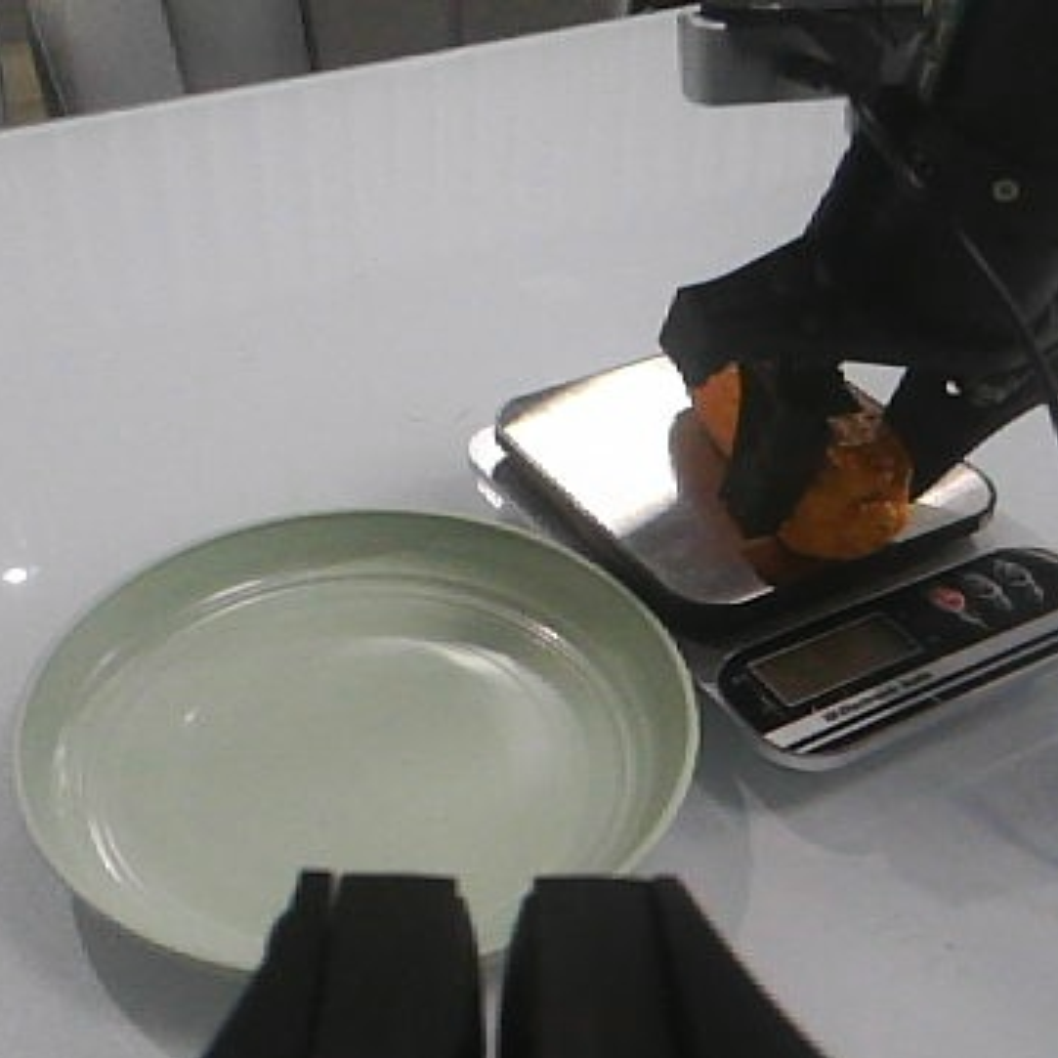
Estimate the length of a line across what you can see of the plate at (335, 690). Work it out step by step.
Real size ≈ 19.4 cm
Edge pixels: (14, 761), (692, 712)
Apparent size = √((692 − 14)² + (761 − 712)²) = 680 px
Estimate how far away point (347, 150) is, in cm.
82.9
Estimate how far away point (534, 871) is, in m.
0.400
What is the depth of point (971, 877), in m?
0.413
